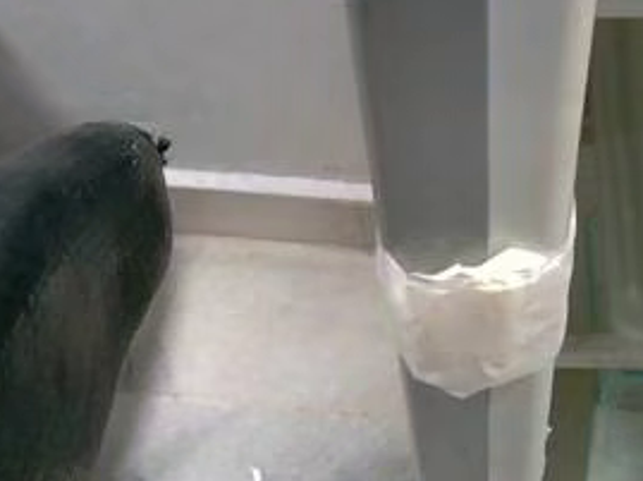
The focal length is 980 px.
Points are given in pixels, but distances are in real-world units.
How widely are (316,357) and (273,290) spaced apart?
0.083 meters

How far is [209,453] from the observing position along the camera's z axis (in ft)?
2.805

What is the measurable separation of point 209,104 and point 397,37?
0.722 m

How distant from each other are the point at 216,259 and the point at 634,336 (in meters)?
0.652

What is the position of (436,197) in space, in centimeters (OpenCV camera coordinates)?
(1.7, -0.6, 14.5)

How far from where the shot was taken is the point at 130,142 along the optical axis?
0.099m

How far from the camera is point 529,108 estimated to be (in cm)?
13.2

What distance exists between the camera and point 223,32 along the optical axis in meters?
0.755

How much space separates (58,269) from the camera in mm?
74

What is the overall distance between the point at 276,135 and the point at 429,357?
2.226 feet

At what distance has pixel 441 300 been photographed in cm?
16.5

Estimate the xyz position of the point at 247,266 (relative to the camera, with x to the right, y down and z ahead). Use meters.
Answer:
(-0.070, 0.024, 0.947)

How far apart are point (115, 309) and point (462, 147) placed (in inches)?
2.45

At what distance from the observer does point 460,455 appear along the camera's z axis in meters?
0.218

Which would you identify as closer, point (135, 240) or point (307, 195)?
point (135, 240)

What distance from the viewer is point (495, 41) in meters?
0.120

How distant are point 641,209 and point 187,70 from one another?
1.688 feet

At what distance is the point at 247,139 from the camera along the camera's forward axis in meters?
0.859

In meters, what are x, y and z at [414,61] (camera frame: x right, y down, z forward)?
(0.012, -0.023, 0.122)
